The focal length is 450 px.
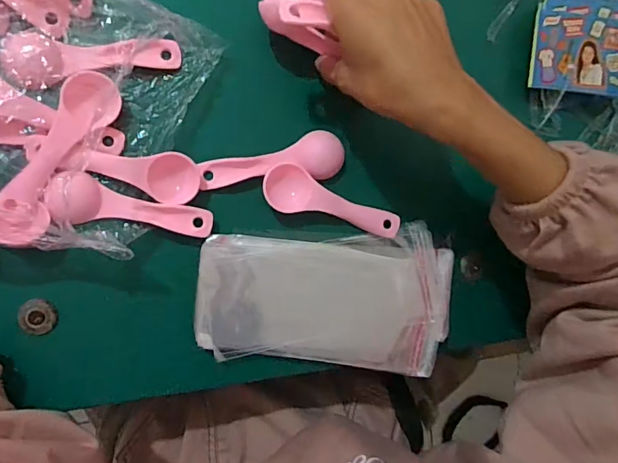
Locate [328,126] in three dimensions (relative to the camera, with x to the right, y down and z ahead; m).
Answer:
(0.014, -0.082, 0.356)

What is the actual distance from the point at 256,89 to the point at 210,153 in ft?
0.193

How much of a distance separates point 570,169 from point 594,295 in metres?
0.092

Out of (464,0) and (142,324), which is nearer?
(142,324)

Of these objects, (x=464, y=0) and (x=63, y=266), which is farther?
(x=464, y=0)

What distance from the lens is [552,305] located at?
350 mm

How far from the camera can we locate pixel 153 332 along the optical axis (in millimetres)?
343

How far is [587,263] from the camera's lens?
28.3 centimetres

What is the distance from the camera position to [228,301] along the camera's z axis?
0.329 metres

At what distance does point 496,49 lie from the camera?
391 mm

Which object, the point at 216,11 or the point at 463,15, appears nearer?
the point at 216,11

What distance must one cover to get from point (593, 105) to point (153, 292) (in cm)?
40.5

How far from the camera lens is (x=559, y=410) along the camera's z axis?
309 millimetres

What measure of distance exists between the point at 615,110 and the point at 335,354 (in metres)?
0.328

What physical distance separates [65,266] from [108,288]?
0.110 feet

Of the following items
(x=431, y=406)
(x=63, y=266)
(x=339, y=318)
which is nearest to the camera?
(x=63, y=266)

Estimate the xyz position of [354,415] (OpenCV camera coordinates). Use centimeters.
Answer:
(4.4, 18.4, 45.9)

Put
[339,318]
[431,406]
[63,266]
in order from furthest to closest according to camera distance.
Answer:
[431,406], [339,318], [63,266]

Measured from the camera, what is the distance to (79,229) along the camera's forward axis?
0.311 metres

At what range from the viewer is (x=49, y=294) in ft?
1.029

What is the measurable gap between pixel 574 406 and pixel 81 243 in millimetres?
320

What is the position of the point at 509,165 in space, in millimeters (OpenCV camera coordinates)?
(114, -38, 267)

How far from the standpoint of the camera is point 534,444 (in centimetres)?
31.3
